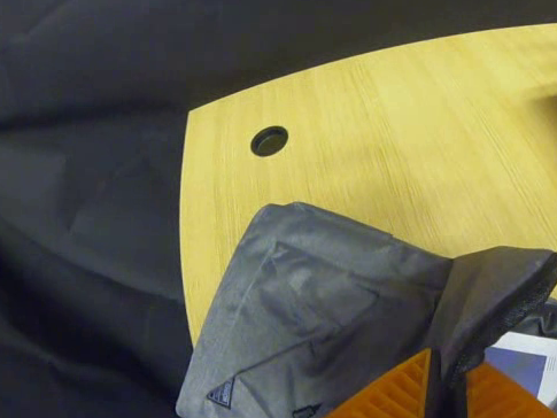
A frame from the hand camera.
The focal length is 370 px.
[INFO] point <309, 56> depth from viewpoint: 55 cm
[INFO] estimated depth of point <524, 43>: 46 cm
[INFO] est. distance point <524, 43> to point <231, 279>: 60 cm
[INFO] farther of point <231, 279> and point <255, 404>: point <231, 279>
